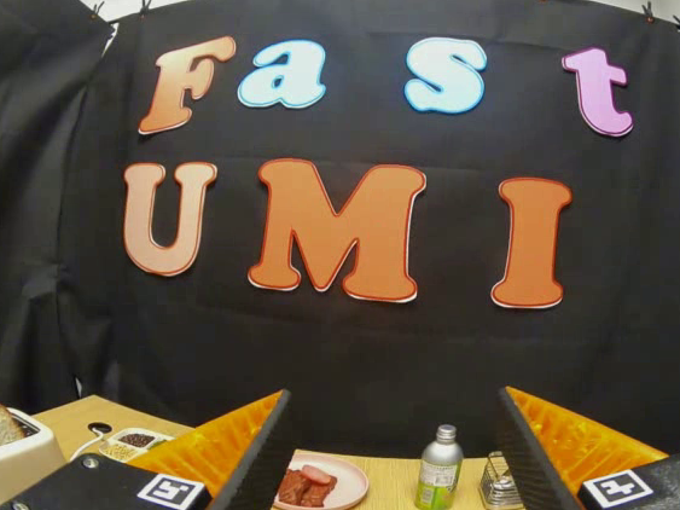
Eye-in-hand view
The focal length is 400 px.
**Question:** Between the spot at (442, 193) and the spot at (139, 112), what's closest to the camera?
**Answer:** spot at (442, 193)

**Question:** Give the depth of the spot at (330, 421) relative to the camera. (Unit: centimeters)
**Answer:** 78.9

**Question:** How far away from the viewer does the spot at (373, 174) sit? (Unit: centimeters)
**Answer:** 78.5

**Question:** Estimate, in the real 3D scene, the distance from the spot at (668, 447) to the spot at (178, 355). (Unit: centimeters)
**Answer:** 122.7

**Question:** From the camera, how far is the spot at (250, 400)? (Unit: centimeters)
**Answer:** 84.2

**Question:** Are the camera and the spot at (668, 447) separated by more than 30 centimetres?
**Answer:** yes

